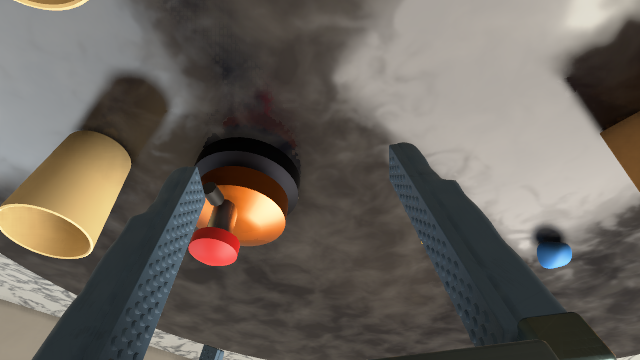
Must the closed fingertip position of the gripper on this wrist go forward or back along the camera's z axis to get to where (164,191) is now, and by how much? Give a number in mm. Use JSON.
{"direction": "back", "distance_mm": 24}

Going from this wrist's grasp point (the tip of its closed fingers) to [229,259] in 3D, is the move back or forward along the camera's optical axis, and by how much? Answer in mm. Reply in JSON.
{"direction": "forward", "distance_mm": 121}

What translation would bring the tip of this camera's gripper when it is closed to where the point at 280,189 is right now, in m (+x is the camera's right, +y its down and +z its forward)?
(-0.024, 0.011, 0.168)

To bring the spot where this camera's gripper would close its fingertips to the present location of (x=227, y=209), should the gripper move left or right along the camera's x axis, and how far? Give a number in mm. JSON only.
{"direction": "left", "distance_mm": 62}

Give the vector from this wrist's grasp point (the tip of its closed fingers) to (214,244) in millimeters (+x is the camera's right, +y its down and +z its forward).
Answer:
(-65, 49, 110)

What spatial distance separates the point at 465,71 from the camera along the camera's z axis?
280mm

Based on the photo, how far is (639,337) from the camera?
1.840 feet

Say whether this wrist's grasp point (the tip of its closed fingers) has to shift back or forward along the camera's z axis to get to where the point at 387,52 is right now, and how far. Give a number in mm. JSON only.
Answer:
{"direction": "forward", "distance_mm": 106}

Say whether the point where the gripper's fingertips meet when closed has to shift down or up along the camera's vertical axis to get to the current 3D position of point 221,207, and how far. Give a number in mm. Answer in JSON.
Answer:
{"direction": "down", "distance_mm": 25}

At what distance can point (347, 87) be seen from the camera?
0.296 meters

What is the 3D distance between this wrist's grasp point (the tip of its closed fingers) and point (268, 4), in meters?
0.144

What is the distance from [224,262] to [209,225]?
0.031m

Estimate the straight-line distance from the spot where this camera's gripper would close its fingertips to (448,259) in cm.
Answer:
8.2

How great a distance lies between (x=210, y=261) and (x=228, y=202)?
0.049 meters

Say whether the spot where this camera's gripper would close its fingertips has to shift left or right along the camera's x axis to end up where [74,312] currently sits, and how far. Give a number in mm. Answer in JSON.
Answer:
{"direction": "left", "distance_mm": 46}

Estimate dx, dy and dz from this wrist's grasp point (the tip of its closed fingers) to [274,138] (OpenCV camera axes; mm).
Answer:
(-29, -33, 169)

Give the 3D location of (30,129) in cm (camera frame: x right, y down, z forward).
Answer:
(-25.8, -4.5, 34.8)

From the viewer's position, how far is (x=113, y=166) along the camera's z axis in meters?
0.337

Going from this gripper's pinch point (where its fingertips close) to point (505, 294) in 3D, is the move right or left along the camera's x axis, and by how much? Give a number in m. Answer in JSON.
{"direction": "right", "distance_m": 0.050}

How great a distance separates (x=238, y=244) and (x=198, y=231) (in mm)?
31
